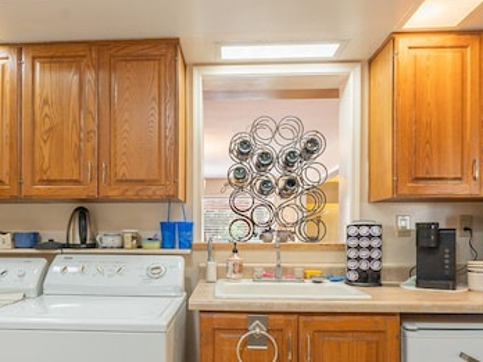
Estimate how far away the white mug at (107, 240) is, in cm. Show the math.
Opposite edges: (95, 239), (123, 239)
True size ~ 14.7 cm
Size in pixels = 123 - 95 = 28 px
Focal length ~ 410 px
Depth = focal length * true size / size in pixels = 410 * 14.7 / 28 = 215.2 cm
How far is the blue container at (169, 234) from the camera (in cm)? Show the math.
Opposite edges: (168, 219), (169, 249)
True size ~ 15.8 cm
Size in pixels = sqrt((169 - 168)**2 + (249 - 219)**2) = 30 px
Depth = focal length * true size / size in pixels = 410 * 15.8 / 30 = 215.9 cm
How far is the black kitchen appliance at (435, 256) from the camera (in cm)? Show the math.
Opposite edges: (436, 222), (435, 288)
True size ~ 31.2 cm
Size in pixels = sqrt((436 - 435)**2 + (288 - 222)**2) = 66 px
Depth = focal length * true size / size in pixels = 410 * 31.2 / 66 = 193.8 cm
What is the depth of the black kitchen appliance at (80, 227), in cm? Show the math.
Opposite edges: (80, 205), (80, 248)
True size ~ 24.0 cm
Size in pixels = 248 - 205 = 43 px
Depth = focal length * true size / size in pixels = 410 * 24.0 / 43 = 228.8 cm
